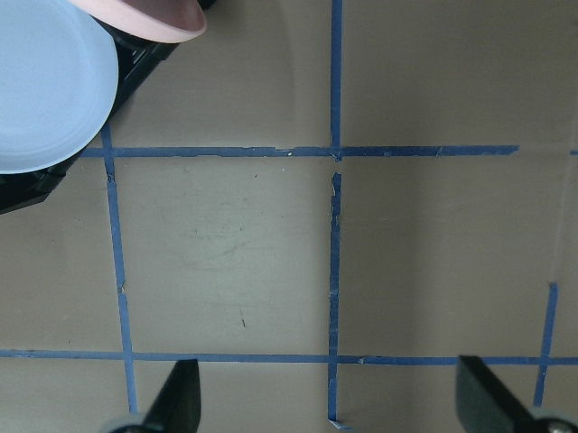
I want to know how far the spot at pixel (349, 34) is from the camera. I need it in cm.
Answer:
40.3 cm.
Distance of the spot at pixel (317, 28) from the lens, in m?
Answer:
0.402 m.
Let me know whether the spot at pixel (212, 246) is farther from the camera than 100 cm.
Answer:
No.
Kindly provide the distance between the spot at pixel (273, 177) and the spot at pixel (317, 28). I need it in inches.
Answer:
5.9 in.
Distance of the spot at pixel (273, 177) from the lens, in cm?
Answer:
43.8 cm.
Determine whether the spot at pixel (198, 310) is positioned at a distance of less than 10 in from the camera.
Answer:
No.
